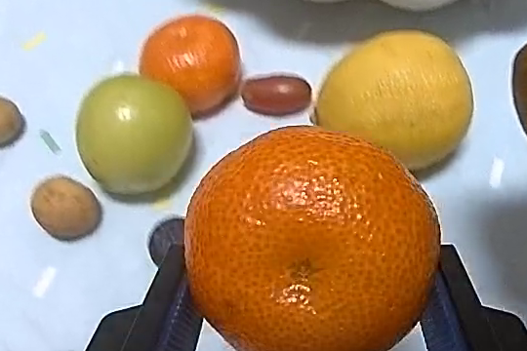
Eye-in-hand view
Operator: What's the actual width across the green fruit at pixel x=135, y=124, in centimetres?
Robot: Looks like 4.6 cm.
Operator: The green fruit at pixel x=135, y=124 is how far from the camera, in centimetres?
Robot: Estimated at 22.1 cm.
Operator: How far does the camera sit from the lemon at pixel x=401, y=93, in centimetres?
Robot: Somewhere near 21.8 cm.
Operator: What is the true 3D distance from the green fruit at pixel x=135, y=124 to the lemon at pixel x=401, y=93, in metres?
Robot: They're about 0.101 m apart.
